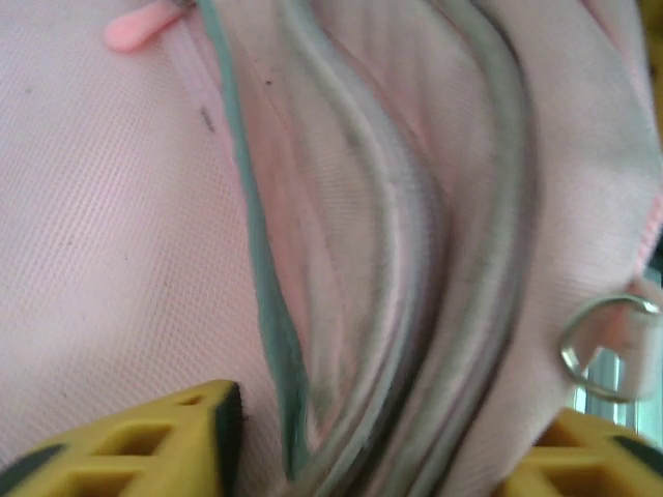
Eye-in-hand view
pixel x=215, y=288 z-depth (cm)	11.6
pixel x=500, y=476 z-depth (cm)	5.6
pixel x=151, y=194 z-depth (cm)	12.6
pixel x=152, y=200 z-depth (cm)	12.6
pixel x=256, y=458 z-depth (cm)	8.7
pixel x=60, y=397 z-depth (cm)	10.5
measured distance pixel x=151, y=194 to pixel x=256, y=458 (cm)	8.3
